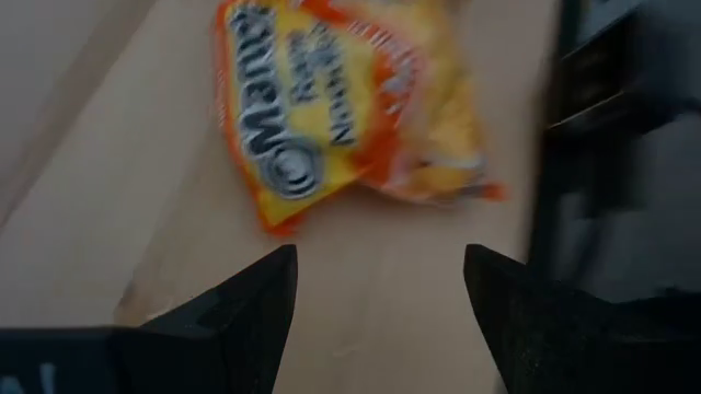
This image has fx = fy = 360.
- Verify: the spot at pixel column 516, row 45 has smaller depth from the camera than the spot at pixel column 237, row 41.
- Nope
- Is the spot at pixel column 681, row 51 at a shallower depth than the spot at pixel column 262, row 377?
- Nope
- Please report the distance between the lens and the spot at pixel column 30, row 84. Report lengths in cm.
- Around 14.0 cm
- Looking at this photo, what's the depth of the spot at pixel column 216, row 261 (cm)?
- Around 13.9 cm
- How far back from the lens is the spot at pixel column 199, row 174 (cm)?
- Around 14.7 cm
